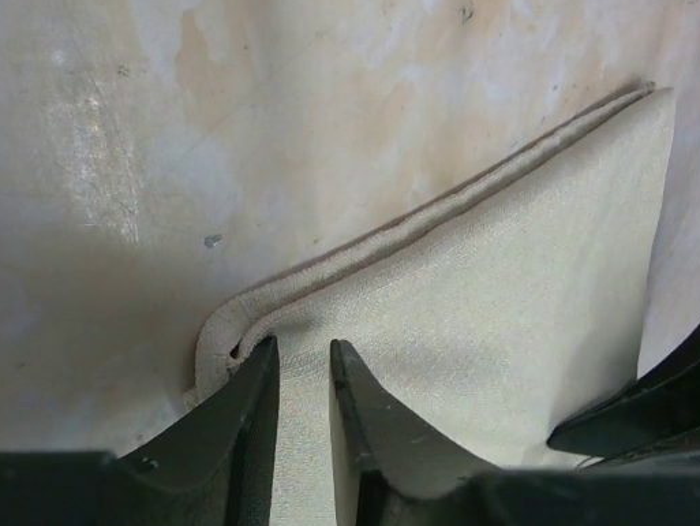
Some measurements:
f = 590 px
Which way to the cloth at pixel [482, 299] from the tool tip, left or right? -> right
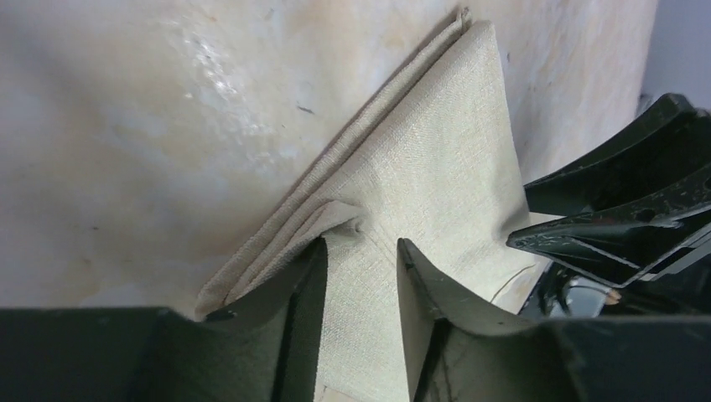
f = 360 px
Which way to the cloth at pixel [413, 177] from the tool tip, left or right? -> right
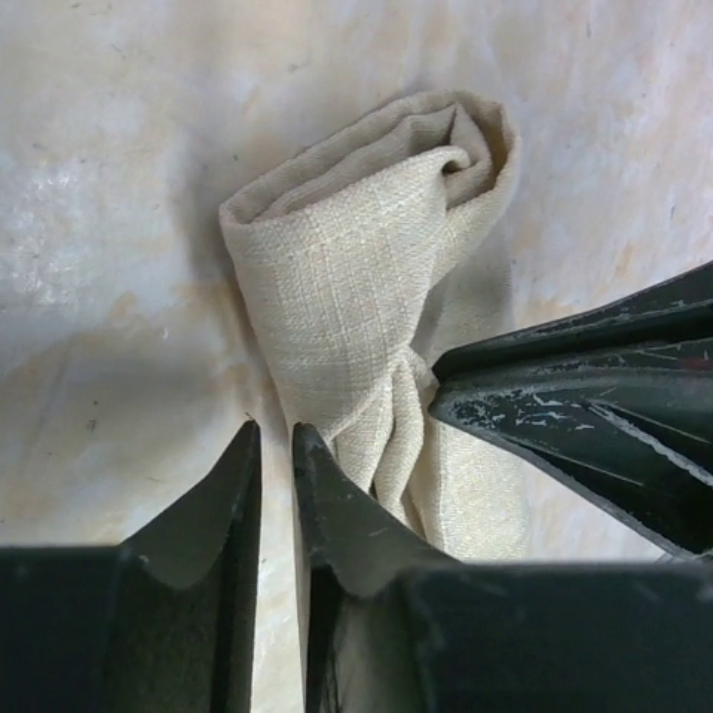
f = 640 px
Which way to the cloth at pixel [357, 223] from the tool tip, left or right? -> right
